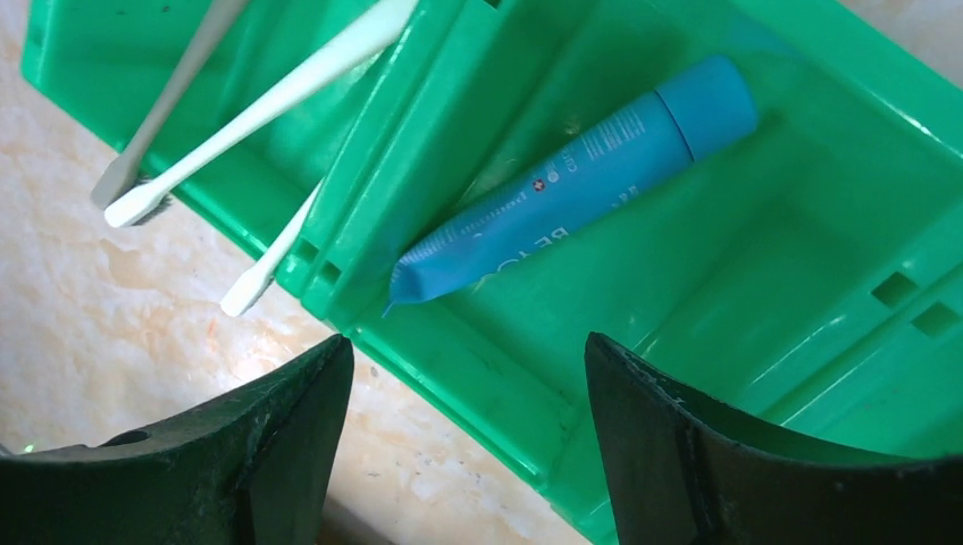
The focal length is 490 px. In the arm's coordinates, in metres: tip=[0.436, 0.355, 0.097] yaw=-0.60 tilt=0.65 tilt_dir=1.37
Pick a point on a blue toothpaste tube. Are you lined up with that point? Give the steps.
Blue toothpaste tube: at (691, 118)
Spot straight below the gripper: (517, 281)
Offset right in the image ≈ 0.059 m
Offset up in the image ≈ 0.067 m
Image right, in the arm's axes = (cos(yaw), sin(yaw)) = (cos(-0.60), sin(-0.60)) = (0.825, -0.565)
Image up, in the arm's axes = (-sin(yaw), cos(yaw)) = (0.565, 0.825)
Move = offset right * image right + offset up * image up = 0.059 * (0.825, -0.565) + 0.067 * (0.565, 0.825) = (0.087, 0.022) m
Goal = tip + move = (0.436, 0.355) + (0.087, 0.022) = (0.523, 0.377) m
Length of the move = sqrt(0.087^2 + 0.022^2) = 0.090 m
Lined up (within 0.02 m)? 0.090 >= 0.02, so no
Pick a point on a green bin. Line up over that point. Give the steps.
Green bin: at (770, 275)
Spot straight below the gripper: (517, 281)
Offset right in the image ≈ 0.096 m
Offset up in the image ≈ 0.012 m
Image right, in the arm's axes = (cos(yaw), sin(yaw)) = (cos(-0.60), sin(-0.60)) = (0.825, -0.565)
Image up, in the arm's axes = (-sin(yaw), cos(yaw)) = (0.565, 0.825)
Move = offset right * image right + offset up * image up = 0.096 * (0.825, -0.565) + 0.012 * (0.565, 0.825) = (0.086, -0.044) m
Goal = tip + move = (0.436, 0.355) + (0.086, -0.044) = (0.522, 0.311) m
Length of the move = sqrt(0.086^2 + (-0.044)^2) = 0.097 m
Lined up to begin with (within 0.02 m)? 0.097 >= 0.02, so no
